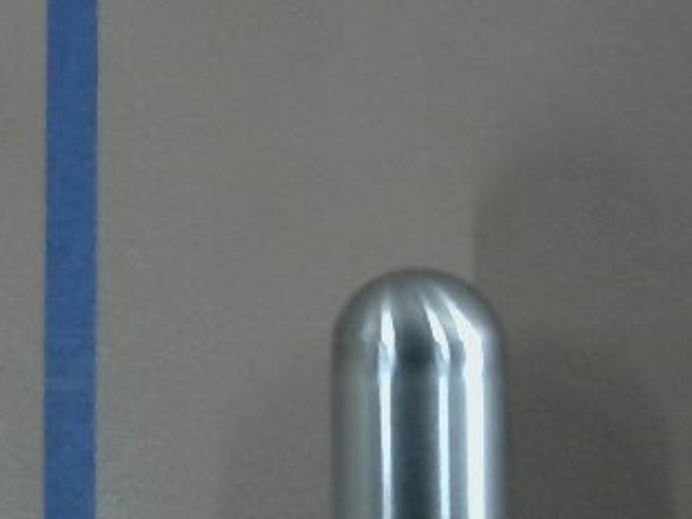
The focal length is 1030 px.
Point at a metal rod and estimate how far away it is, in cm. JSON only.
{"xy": [418, 367], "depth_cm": 14.0}
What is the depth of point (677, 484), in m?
0.164
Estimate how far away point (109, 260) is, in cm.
18.2
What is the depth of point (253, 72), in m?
0.179
